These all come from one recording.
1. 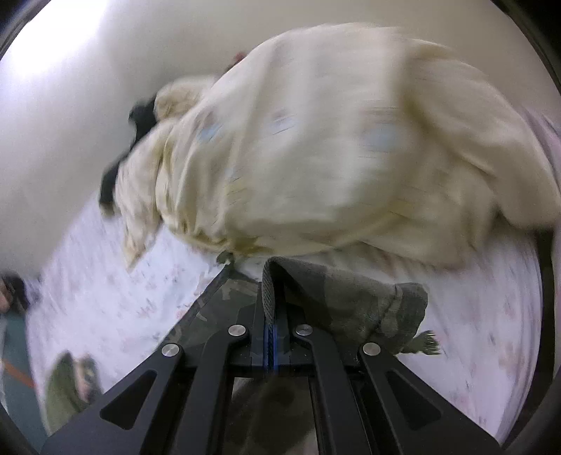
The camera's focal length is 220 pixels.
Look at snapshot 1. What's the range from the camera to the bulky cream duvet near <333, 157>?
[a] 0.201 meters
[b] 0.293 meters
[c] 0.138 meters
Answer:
a
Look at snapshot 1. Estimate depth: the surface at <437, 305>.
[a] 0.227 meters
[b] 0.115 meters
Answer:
a
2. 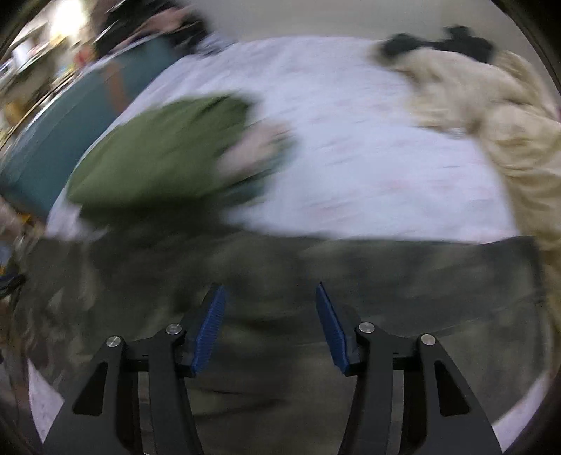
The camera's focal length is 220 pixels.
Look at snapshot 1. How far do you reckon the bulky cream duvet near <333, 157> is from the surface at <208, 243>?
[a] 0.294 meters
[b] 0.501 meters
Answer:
a
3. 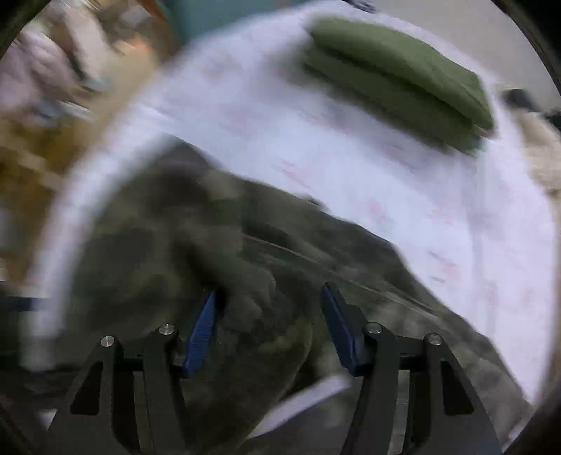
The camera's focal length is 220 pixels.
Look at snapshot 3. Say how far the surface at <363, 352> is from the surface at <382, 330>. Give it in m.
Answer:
0.013 meters
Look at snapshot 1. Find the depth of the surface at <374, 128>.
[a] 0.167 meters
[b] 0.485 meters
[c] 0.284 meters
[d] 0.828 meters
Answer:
a
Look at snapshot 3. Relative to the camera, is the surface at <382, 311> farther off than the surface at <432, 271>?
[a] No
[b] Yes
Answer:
a
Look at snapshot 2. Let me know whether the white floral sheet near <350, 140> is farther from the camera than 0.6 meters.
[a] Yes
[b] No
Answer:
b
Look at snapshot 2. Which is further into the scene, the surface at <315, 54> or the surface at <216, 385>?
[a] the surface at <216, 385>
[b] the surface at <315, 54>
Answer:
b
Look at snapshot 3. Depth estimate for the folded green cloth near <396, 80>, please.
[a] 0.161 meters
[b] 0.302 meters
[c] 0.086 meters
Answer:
a
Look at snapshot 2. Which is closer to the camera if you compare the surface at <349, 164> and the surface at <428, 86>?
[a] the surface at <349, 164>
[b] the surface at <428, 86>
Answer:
a
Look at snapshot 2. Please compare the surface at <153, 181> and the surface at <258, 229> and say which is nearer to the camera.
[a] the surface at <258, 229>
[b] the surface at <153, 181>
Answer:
b
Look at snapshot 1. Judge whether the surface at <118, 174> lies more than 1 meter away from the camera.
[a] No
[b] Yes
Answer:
a
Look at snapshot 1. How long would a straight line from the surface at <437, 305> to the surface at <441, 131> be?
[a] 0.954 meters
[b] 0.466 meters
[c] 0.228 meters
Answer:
c
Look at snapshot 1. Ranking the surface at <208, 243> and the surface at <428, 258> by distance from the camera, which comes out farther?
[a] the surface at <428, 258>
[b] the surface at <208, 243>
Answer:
b
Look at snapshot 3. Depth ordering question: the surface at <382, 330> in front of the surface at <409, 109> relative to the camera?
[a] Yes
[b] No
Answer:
a
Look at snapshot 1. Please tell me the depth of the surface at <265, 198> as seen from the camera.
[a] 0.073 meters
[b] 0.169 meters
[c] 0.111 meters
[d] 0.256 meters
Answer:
d
